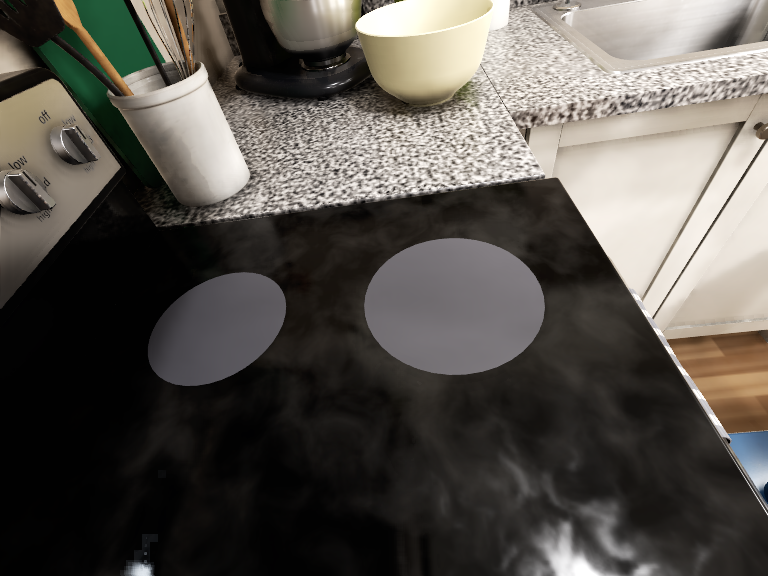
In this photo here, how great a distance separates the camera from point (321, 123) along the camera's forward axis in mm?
705

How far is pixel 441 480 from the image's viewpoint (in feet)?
0.895

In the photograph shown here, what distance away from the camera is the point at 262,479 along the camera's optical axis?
0.291 metres

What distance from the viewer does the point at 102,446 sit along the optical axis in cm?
32.8

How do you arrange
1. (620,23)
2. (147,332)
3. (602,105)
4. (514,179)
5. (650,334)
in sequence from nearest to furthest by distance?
1. (650,334)
2. (147,332)
3. (514,179)
4. (602,105)
5. (620,23)

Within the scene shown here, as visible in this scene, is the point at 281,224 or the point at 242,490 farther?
the point at 281,224

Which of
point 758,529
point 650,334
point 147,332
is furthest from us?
point 147,332

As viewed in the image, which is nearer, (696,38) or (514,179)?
(514,179)

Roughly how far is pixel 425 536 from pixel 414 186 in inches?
16.17

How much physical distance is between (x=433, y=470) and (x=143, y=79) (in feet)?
2.020

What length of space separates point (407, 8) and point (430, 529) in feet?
2.717

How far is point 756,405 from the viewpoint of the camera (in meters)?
1.128

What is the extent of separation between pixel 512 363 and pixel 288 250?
29.5cm

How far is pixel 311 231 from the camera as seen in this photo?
0.491 meters

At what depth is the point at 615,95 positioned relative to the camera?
2.030ft

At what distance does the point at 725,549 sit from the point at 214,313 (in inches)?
17.90

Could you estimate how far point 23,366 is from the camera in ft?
1.105

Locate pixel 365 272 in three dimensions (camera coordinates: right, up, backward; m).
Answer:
(-0.021, 0.018, -0.427)

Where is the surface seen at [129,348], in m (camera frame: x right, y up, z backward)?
(-0.270, -0.064, -0.400)

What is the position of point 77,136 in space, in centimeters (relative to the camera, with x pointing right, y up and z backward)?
(-30.5, 15.1, -37.4)

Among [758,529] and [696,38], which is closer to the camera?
[758,529]

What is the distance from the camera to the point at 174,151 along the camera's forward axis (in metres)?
0.499

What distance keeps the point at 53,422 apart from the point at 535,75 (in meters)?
0.876
